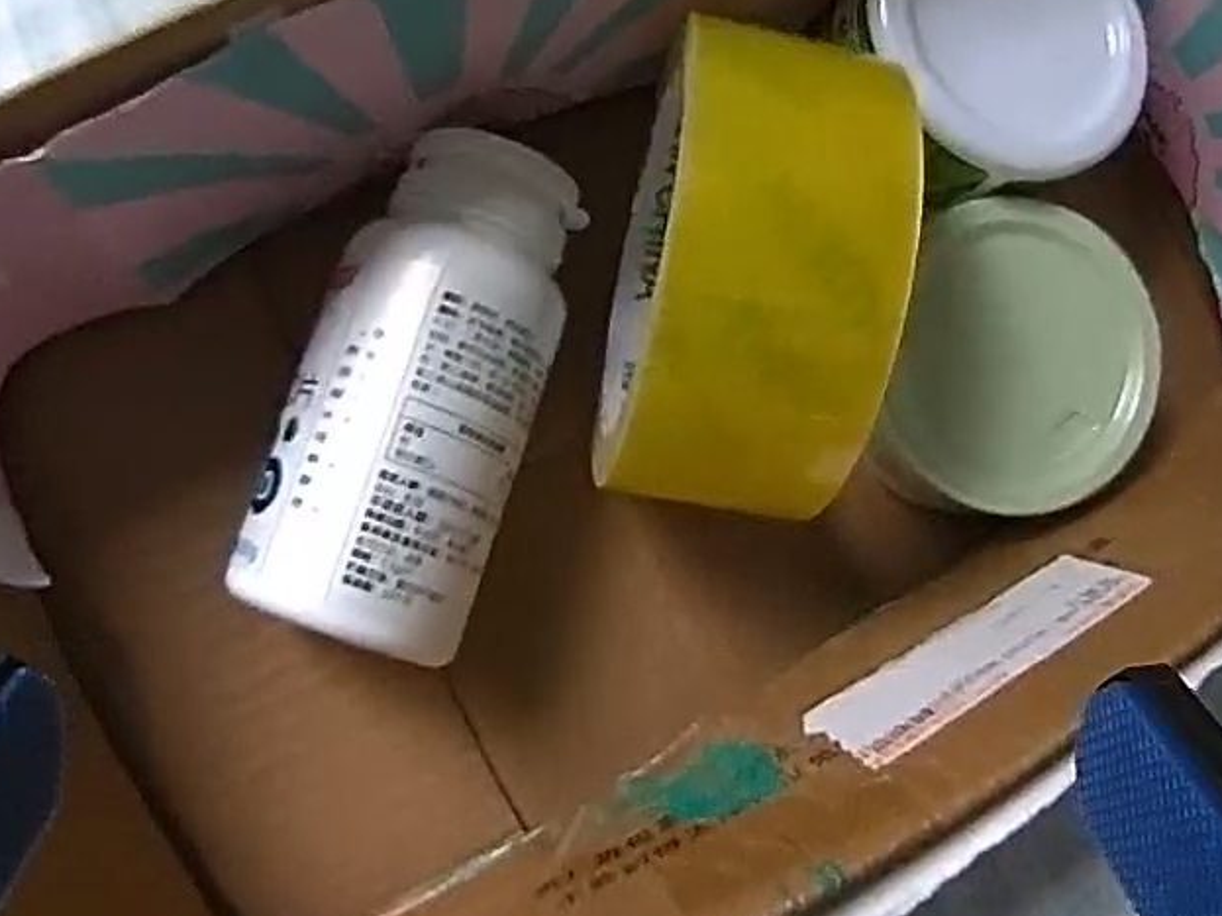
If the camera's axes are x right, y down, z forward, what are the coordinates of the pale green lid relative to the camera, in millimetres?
(96, 8, 240)

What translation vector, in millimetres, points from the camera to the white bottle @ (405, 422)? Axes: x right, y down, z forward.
(-32, 16, 230)

